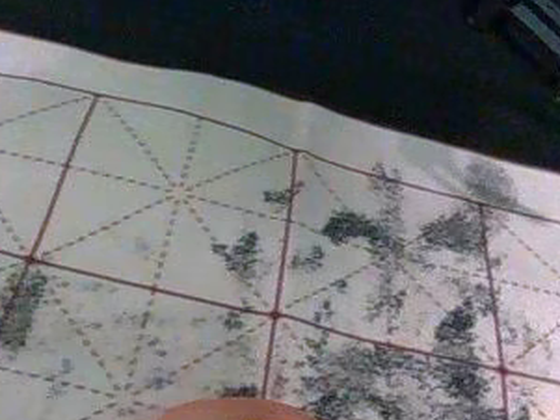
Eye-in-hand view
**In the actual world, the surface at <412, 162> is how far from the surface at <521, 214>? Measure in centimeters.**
Best guess: 6.2 centimeters.

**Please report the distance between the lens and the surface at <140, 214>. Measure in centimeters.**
Depth: 31.1 centimeters.

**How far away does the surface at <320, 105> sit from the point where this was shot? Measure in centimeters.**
I'd say 39.2 centimeters.

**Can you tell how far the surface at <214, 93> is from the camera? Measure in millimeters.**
Approximately 376 millimeters.

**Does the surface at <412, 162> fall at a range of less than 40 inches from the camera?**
Yes.

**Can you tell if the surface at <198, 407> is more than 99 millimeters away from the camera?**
Yes.

